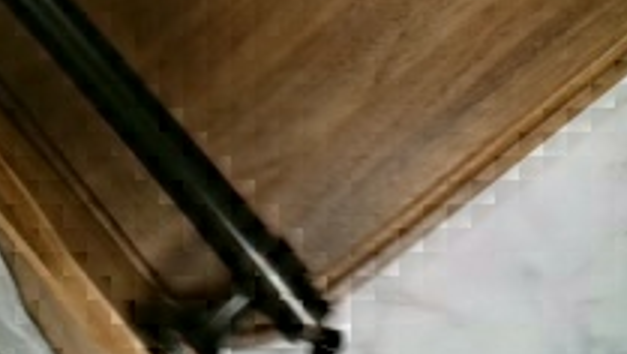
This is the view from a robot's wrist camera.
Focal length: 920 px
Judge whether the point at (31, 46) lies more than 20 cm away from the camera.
Yes
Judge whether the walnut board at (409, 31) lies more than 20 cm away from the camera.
Yes
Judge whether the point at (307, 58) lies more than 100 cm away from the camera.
No
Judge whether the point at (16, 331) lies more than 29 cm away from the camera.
Yes
